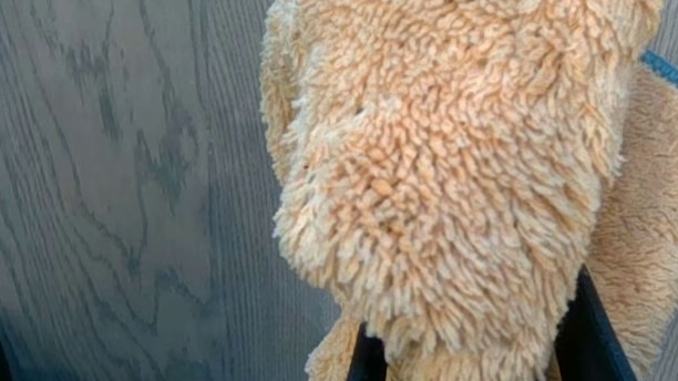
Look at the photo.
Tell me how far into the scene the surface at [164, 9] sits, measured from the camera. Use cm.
42.2
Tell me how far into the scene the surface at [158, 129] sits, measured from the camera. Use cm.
45.2
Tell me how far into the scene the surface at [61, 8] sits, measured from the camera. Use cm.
42.9
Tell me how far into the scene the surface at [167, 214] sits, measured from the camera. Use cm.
47.4
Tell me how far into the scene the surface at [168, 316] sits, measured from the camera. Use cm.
50.6
